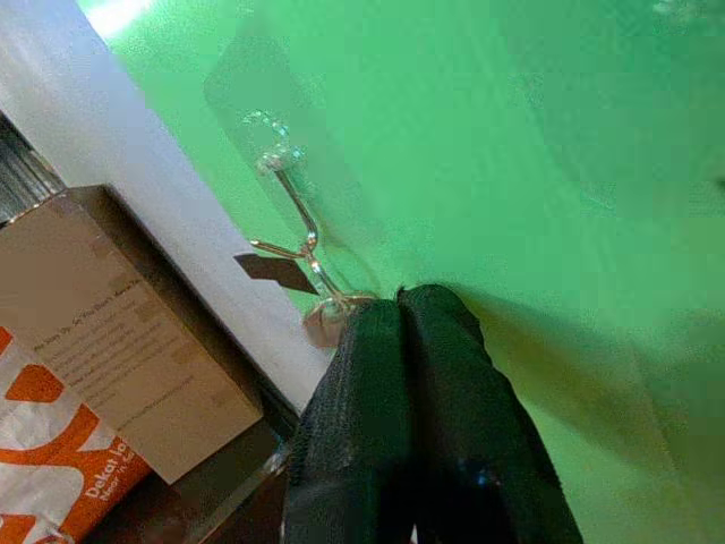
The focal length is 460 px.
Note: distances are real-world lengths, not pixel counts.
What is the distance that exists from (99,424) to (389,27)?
0.756 m

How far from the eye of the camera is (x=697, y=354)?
6.7cm

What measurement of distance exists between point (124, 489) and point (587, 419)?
2.553 feet

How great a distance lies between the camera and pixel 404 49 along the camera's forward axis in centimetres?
6.9

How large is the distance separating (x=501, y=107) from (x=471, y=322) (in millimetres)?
38

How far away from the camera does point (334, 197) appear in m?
0.106

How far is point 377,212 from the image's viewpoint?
3.89 inches

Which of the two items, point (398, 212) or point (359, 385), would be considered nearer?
point (359, 385)

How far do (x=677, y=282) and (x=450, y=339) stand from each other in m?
0.033

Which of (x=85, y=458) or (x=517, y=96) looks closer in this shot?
(x=517, y=96)

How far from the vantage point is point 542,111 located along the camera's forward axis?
6.1 cm

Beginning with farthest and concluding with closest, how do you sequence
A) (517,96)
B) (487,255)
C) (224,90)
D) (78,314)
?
(78,314)
(224,90)
(487,255)
(517,96)

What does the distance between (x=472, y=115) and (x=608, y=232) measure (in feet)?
0.086

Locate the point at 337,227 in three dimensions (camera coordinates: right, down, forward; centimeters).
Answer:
(-0.6, -1.0, 11.2)

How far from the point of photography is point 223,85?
109 millimetres

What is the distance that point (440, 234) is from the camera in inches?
3.51

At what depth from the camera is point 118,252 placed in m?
0.569

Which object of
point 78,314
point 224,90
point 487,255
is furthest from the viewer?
point 78,314

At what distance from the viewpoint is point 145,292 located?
58.5 cm

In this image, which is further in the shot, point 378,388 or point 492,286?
point 492,286

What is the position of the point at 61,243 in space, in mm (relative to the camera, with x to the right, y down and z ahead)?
(-363, -30, 556)

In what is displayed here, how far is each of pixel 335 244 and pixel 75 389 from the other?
24.90 inches

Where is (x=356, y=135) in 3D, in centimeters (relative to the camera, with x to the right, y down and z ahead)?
(-0.1, -2.6, 8.9)
